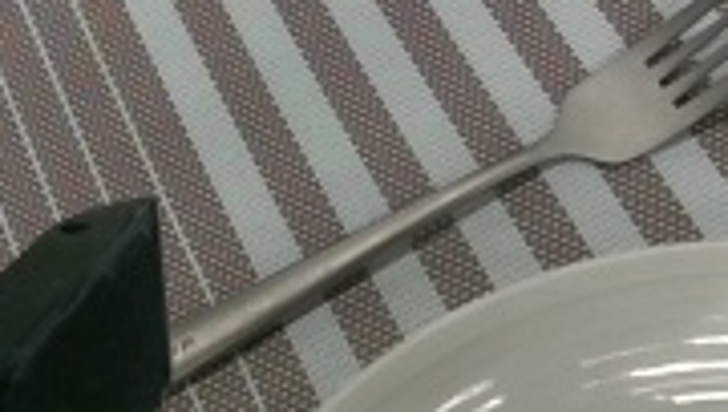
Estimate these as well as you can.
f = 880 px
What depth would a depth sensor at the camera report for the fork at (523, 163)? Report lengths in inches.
roughly 8 inches
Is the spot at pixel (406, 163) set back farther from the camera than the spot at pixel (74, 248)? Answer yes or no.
yes
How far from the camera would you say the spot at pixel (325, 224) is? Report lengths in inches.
roughly 8 inches
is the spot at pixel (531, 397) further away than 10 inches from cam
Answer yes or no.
no
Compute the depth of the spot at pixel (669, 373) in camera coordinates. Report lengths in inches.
roughly 6 inches
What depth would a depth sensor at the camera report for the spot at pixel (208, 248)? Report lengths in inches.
roughly 8 inches
